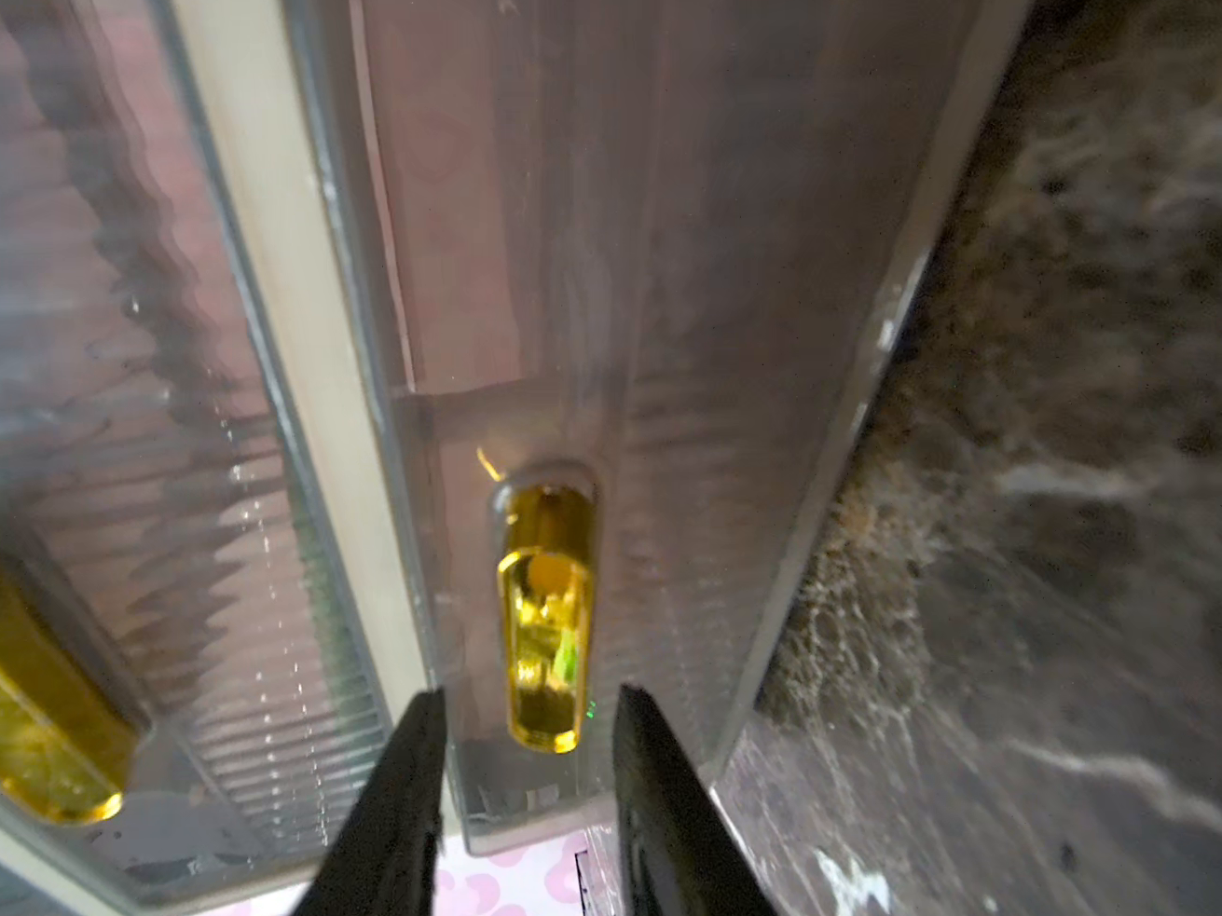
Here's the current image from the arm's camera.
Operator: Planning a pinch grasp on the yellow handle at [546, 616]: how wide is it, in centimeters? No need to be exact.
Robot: around 1 centimeter
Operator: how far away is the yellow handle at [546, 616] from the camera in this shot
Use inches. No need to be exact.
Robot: around 3 inches
